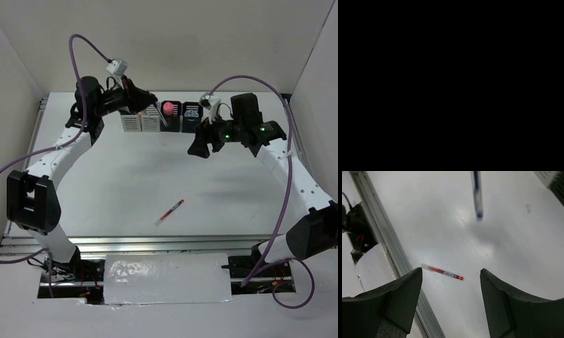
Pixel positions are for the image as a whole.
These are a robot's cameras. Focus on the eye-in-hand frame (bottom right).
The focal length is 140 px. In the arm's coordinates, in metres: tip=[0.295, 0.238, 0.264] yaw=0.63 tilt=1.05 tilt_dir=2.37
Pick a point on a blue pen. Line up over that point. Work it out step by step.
Blue pen: at (477, 192)
Spot straight below the gripper: (479, 273)
Error right in the picture ≈ 0.002 m
Error up in the picture ≈ 0.240 m
Picture right, in the arm's axes = (cos(yaw), sin(yaw)) = (cos(0.63), sin(0.63)) = (0.808, 0.589)
Picture up, in the arm's axes = (-sin(yaw), cos(yaw)) = (-0.589, 0.808)
Move = error right × picture right + error up × picture up = 0.002 × (0.808, 0.589) + 0.240 × (-0.589, 0.808) = (-0.140, 0.195) m
New position = tip + move = (0.295, 0.238) + (-0.140, 0.195) = (0.155, 0.433) m
Distance to move = √((-0.140)² + 0.195²) = 0.240 m
Lined up before the move (within 0.02 m)? 0.240 ≥ 0.02, so no
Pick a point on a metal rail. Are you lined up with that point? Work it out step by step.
Metal rail: at (387, 240)
Spot straight below the gripper: (479, 273)
Error right in the picture ≈ -0.324 m
Error up in the picture ≈ 0.115 m
Picture right, in the arm's axes = (cos(yaw), sin(yaw)) = (cos(0.63), sin(0.63)) = (0.808, 0.589)
Picture up, in the arm's axes = (-sin(yaw), cos(yaw)) = (-0.589, 0.808)
Move = error right × picture right + error up × picture up = -0.324 × (0.808, 0.589) + 0.115 × (-0.589, 0.808) = (-0.330, -0.098) m
New position = tip + move = (0.295, 0.238) + (-0.330, -0.098) = (-0.035, 0.140) m
Distance to move = √((-0.330)² + (-0.098)²) = 0.344 m
Lined up (within 0.02 m)? 0.344 ≥ 0.02, so no
